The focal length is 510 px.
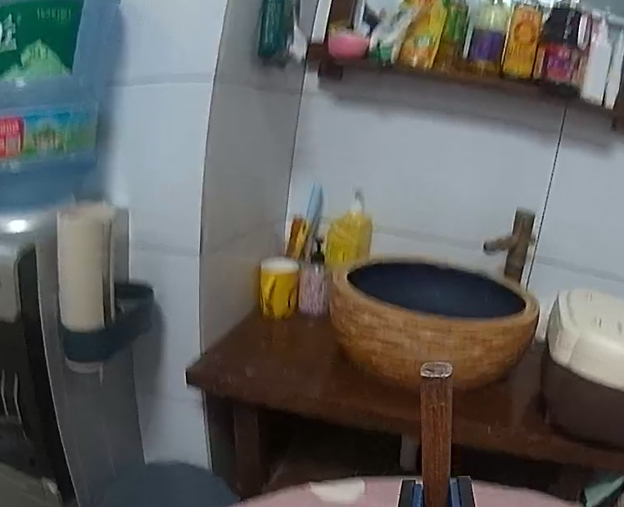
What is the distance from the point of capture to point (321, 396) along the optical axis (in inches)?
30.67

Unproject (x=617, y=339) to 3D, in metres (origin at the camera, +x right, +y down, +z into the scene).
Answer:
(0.428, 0.109, 0.606)

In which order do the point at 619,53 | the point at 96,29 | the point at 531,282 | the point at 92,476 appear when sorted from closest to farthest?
the point at 96,29
the point at 92,476
the point at 619,53
the point at 531,282

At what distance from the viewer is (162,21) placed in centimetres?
79.2

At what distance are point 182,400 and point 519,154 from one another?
87.4cm

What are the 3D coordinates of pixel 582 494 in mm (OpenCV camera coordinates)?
(467, 415, 712)

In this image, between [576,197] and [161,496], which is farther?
[576,197]

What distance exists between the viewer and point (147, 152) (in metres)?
0.85

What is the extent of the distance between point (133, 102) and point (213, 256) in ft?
1.06

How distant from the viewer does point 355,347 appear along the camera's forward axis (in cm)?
82.5

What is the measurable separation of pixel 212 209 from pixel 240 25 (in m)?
0.33

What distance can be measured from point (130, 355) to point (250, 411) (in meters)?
0.29

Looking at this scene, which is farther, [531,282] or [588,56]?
[531,282]

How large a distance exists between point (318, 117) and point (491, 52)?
415 mm

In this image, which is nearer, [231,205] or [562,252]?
[231,205]

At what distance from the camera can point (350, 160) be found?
115.2 centimetres

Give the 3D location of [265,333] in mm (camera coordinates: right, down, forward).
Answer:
(-94, 156, 998)

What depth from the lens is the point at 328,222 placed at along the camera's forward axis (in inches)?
46.97

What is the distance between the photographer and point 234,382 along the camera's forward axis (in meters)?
0.82

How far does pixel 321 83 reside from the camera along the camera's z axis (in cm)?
114.1

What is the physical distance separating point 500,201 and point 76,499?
41.91 inches

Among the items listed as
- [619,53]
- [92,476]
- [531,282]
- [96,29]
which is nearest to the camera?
[96,29]

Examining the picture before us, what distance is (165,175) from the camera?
0.85m
